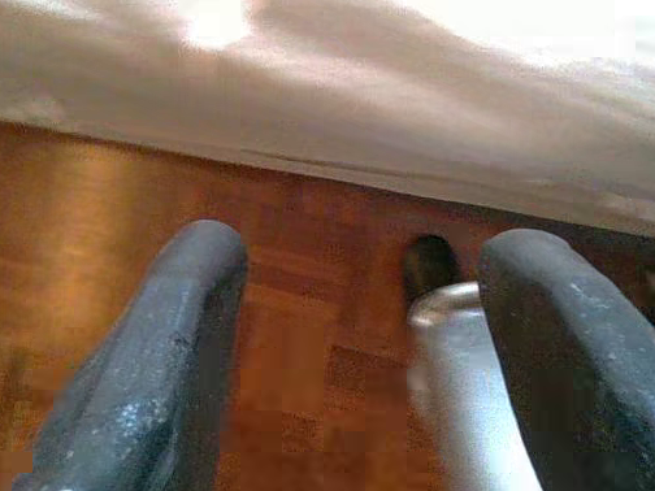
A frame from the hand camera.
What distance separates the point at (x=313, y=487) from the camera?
0.680 meters
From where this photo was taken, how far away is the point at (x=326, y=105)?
0.252 meters
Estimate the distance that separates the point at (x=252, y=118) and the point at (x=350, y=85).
0.070 meters
